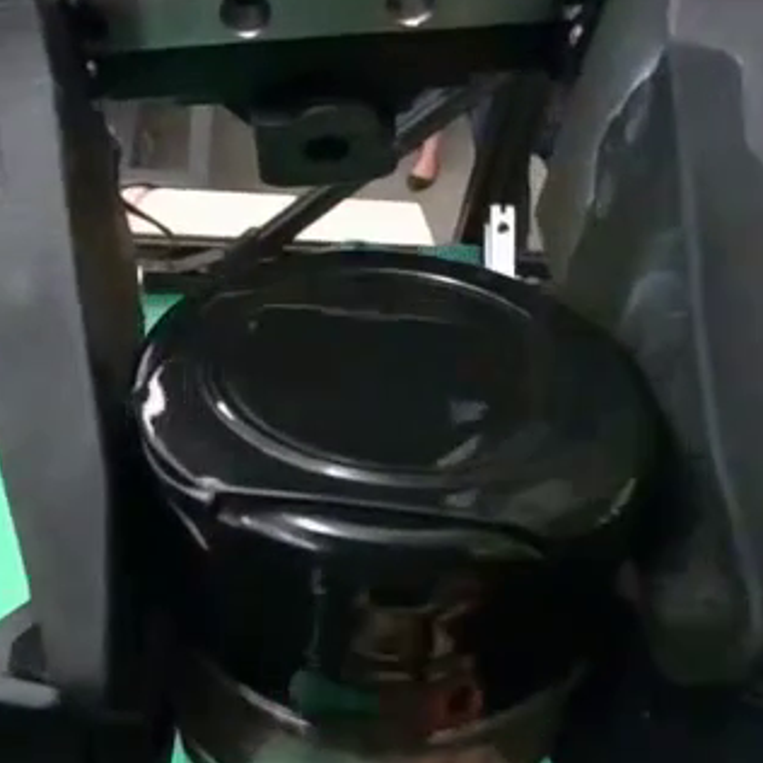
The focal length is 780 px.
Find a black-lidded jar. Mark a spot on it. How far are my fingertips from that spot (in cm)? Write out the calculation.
Where the fingertips would meet: at (343, 536), depth ≈ 11.0 cm
Black-lidded jar: at (394, 414), depth ≈ 6.8 cm
Ahead = object depth - fingertip depth = 6.8 - 11.0 = -4.2 cm
Right of the fingertips ≈ 0.1 cm
Down from the fingertips ≈ -1.8 cm
Distance = sqrt(ahead^2 + right^2 + down^2) = sqrt((-4.2)^2 + 0.1^2 + (-1.8)^2) = 4.6 cm
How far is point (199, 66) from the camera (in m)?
0.104
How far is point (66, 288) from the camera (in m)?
0.065
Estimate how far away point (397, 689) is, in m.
0.066
